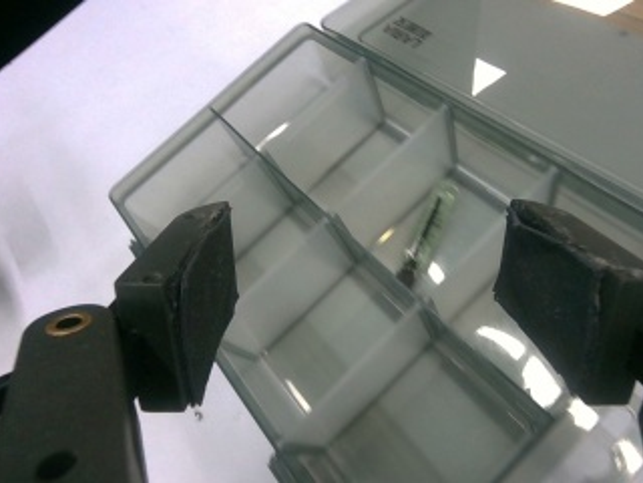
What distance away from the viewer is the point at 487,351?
16.2cm

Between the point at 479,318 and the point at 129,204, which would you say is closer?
the point at 479,318

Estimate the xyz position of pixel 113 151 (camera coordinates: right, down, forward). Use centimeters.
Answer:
(-13.9, -6.0, 29.6)

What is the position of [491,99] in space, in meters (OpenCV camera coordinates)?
(0.083, -0.070, 0.211)

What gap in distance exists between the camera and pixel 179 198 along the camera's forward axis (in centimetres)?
22.9

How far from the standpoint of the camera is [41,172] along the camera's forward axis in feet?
1.032

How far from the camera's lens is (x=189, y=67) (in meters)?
0.309

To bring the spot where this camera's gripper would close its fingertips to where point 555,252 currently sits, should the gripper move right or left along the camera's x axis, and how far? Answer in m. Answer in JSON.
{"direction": "right", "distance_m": 0.030}

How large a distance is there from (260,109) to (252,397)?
14.7 centimetres

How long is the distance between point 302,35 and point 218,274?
0.560 feet

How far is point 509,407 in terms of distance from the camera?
5.94 inches

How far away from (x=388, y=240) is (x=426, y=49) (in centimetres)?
11.8

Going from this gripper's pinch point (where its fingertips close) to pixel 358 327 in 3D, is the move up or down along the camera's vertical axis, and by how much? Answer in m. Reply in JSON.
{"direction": "down", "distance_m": 0.029}

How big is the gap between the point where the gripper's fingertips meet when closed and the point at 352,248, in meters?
0.064

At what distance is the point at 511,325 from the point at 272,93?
16.1 centimetres

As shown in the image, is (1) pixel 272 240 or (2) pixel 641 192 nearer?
(2) pixel 641 192

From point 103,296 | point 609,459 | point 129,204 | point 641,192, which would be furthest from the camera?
point 103,296

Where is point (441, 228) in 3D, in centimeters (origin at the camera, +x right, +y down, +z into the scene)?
(5.2, -0.6, 18.9)

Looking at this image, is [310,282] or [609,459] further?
[310,282]

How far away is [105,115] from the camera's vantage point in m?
0.319

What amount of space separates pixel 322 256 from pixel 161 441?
0.359 ft

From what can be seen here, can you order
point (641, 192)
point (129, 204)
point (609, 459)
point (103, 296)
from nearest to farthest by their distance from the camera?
point (609, 459), point (641, 192), point (129, 204), point (103, 296)

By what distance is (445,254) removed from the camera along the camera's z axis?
0.602ft

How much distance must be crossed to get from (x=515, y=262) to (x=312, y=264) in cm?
9.4

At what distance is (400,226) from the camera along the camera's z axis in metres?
0.197

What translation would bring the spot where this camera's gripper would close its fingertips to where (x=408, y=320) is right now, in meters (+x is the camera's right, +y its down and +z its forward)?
(0.015, 0.019, 0.027)

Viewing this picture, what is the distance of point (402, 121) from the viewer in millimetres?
221
